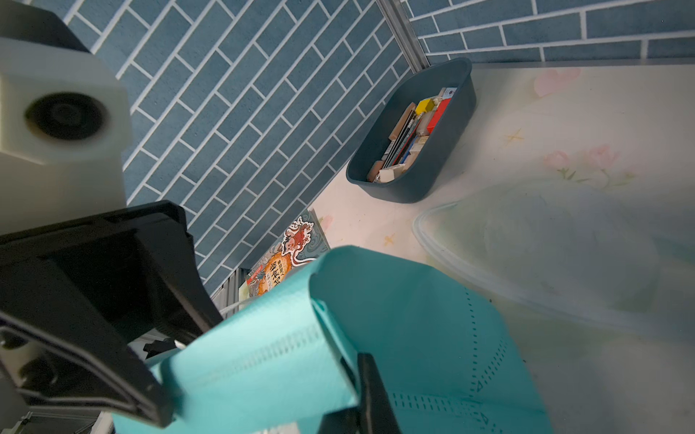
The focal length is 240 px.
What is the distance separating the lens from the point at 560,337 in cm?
20.8

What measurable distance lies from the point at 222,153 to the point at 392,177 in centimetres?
42.4

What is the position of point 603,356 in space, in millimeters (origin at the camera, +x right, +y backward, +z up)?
(195, -187, -94)

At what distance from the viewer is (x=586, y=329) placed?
0.200 meters

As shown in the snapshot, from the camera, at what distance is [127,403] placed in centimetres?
8.4

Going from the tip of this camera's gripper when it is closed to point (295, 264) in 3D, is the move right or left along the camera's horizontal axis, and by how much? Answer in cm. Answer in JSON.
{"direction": "left", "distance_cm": 12.0}

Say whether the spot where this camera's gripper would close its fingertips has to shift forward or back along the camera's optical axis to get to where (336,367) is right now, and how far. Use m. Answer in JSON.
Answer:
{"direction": "back", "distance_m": 0.024}

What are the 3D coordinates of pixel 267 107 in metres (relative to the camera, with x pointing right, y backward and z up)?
(-0.195, -0.567, 0.255)

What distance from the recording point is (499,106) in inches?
15.17

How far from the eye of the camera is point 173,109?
1.664 feet

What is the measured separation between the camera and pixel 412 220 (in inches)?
15.05

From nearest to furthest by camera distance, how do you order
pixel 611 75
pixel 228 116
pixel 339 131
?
pixel 611 75 < pixel 228 116 < pixel 339 131

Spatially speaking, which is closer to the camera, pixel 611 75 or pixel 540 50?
pixel 611 75

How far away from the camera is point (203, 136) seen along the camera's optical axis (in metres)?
0.548

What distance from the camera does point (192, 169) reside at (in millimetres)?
570

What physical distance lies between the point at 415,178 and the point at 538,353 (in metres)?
0.233

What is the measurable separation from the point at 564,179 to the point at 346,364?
31.8cm

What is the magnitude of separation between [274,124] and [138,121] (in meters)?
0.268

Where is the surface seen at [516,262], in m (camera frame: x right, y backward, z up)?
(0.176, -0.259, -0.037)

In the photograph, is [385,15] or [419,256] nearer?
[419,256]

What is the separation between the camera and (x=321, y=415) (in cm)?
7.3

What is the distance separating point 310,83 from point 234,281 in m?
0.535

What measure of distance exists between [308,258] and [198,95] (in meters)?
0.397

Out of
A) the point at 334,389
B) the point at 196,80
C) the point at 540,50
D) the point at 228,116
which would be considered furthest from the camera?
the point at 228,116

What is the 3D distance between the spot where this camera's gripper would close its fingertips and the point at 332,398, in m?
0.027

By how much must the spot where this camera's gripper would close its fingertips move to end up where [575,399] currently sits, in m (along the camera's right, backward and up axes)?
(0.171, -0.090, -0.073)

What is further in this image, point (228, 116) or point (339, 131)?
point (339, 131)
